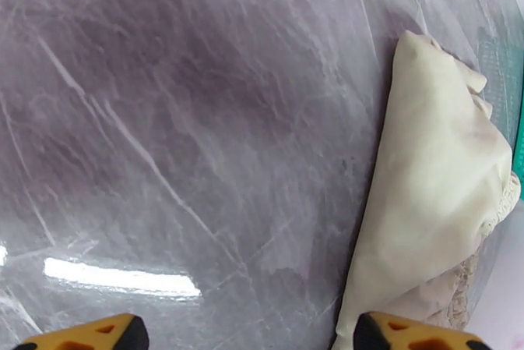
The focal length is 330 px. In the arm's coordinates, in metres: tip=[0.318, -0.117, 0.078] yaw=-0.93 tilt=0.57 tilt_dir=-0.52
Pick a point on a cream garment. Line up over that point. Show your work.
Cream garment: at (445, 184)
Where the gripper would land: (178, 237)
Gap right in the picture ≈ 0.148 m
Gap up in the picture ≈ 0.017 m
Picture right, in the arm's axes = (cos(yaw), sin(yaw)) = (cos(-0.93), sin(-0.93)) = (0.598, -0.802)
Picture up, in the arm's axes = (-sin(yaw), cos(yaw)) = (0.802, 0.598)
Move = gap right * picture right + gap up * picture up = 0.148 * (0.598, -0.802) + 0.017 * (0.802, 0.598) = (0.102, -0.109) m
Goal = tip + move = (0.318, -0.117) + (0.102, -0.109) = (0.420, -0.226) m
Length of the move = sqrt(0.102^2 + (-0.109)^2) = 0.149 m
Lined up before moving (within 0.02 m)? 0.149 >= 0.02, so no
